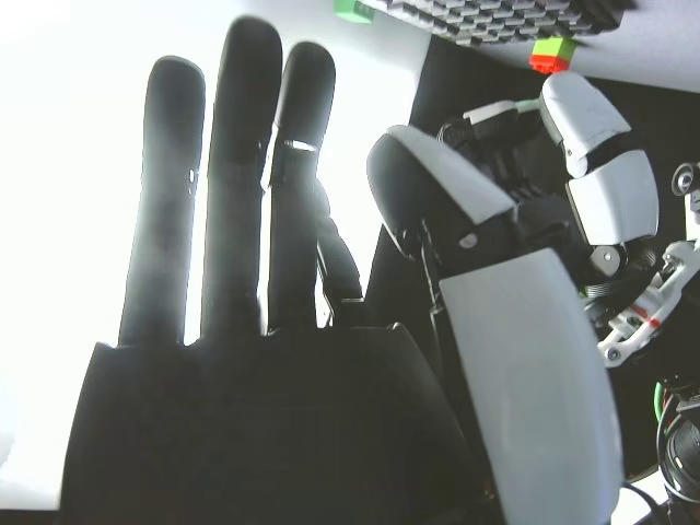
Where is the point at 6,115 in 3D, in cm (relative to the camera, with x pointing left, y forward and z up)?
(31.3, 29.2, 15.1)

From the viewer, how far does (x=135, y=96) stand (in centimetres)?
34.0

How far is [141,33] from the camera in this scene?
1.035 ft

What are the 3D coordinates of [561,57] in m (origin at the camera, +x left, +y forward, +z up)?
(-0.238, 0.377, 0.254)

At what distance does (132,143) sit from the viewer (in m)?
0.358

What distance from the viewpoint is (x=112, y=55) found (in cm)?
31.2

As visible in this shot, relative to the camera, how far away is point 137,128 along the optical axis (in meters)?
0.354

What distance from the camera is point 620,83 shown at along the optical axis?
0.502m

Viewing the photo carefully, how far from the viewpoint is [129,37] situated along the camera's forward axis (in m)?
0.312

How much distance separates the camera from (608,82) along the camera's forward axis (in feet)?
1.681

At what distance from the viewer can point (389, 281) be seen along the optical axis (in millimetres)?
698
